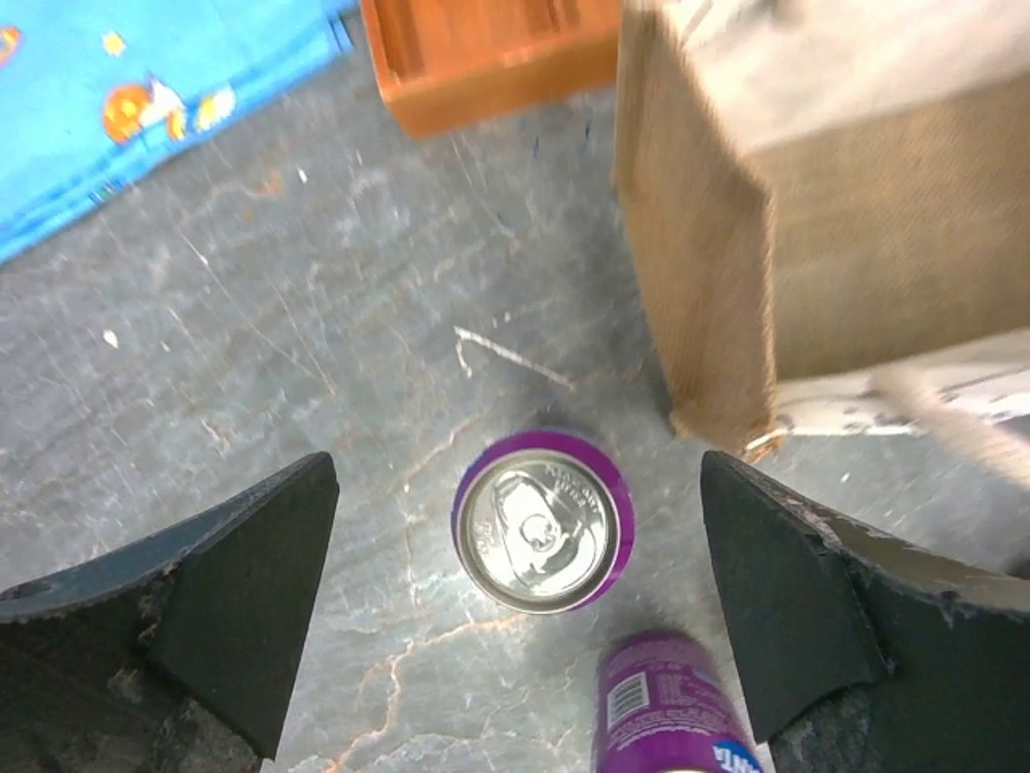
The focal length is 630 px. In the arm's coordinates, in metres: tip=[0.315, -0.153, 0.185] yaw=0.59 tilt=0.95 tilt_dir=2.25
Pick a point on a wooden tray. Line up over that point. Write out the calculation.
Wooden tray: pixel (473, 76)
Where the gripper would land: (538, 455)
Error right in the image ≈ -0.035 m
Error up in the image ≈ 0.169 m
Image right, in the arm's axes = (cos(yaw), sin(yaw)) = (cos(0.59), sin(0.59)) = (0.831, 0.556)
Image up, in the arm's axes = (-sin(yaw), cos(yaw)) = (-0.556, 0.831)
Move = error right × image right + error up × image up = -0.035 × (0.831, 0.556) + 0.169 × (-0.556, 0.831) = (-0.123, 0.121) m
New position = tip + move = (0.315, -0.153) + (-0.123, 0.121) = (0.192, -0.032) m
Length of the move = √((-0.123)² + 0.121²) = 0.173 m
Lined up to begin with (within 0.02 m)? 0.173 ≥ 0.02, so no
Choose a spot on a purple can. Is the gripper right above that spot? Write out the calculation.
Purple can: pixel (541, 516)
Where the gripper would land: (538, 455)
Error right in the image ≈ 0.001 m
Error up in the image ≈ -0.021 m
Image right, in the arm's axes = (cos(yaw), sin(yaw)) = (cos(0.59), sin(0.59)) = (0.831, 0.556)
Image up, in the arm's axes = (-sin(yaw), cos(yaw)) = (-0.556, 0.831)
Move = error right × image right + error up × image up = 0.001 × (0.831, 0.556) + (-0.021) × (-0.556, 0.831) = (0.013, -0.017) m
New position = tip + move = (0.315, -0.153) + (0.013, -0.017) = (0.328, -0.170) m
Length of the move = √(0.013² + (-0.017)²) = 0.021 m
Lined up (within 0.02 m)? 0.021 ≥ 0.02, so no
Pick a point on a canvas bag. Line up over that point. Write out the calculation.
Canvas bag: pixel (824, 173)
Where the gripper would land: (538, 455)
Error right in the image ≈ 0.131 m
Error up in the image ≈ 0.131 m
Image right, in the arm's axes = (cos(yaw), sin(yaw)) = (cos(0.59), sin(0.59)) = (0.831, 0.556)
Image up, in the arm's axes = (-sin(yaw), cos(yaw)) = (-0.556, 0.831)
Move = error right × image right + error up × image up = 0.131 × (0.831, 0.556) + 0.131 × (-0.556, 0.831) = (0.036, 0.182) m
New position = tip + move = (0.315, -0.153) + (0.036, 0.182) = (0.351, 0.029) m
Length of the move = √(0.036² + 0.182²) = 0.186 m
Lined up to begin with (within 0.02 m)? 0.186 ≥ 0.02, so no
